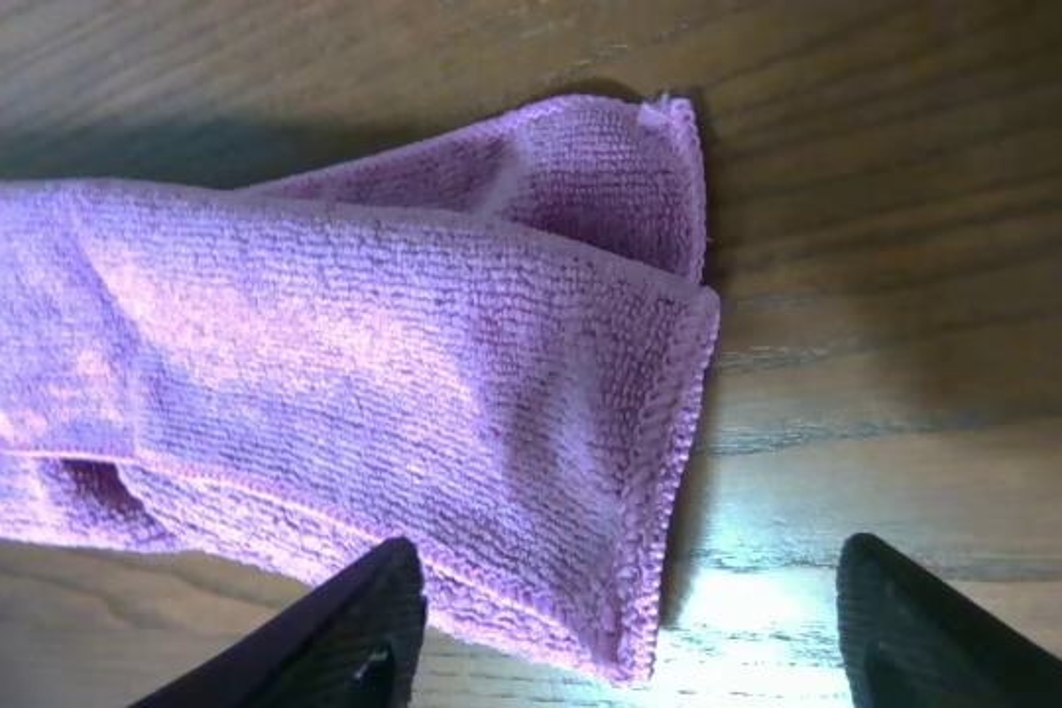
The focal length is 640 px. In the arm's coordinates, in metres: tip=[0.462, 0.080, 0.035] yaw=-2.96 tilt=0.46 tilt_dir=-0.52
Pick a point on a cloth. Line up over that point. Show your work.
Cloth: pixel (349, 354)
Spot straight below the gripper: (663, 529)
Offset right in the picture ≈ -0.065 m
Offset up in the picture ≈ 0.029 m
Picture right, in the arm's axes = (cos(yaw), sin(yaw)) = (cos(-2.96), sin(-2.96)) = (-0.984, -0.181)
Picture up, in the arm's axes = (-sin(yaw), cos(yaw)) = (0.181, -0.984)
Move = offset right * picture right + offset up * picture up = -0.065 * (-0.984, -0.181) + 0.029 * (0.181, -0.984) = (0.069, -0.017) m
Target = tip + move = (0.462, 0.080) + (0.069, -0.017) = (0.531, 0.063) m
Length of the move = sqrt(0.069^2 + (-0.017)^2) = 0.071 m
Lined up before the move (within 0.02 m)? 0.071 >= 0.02, so no
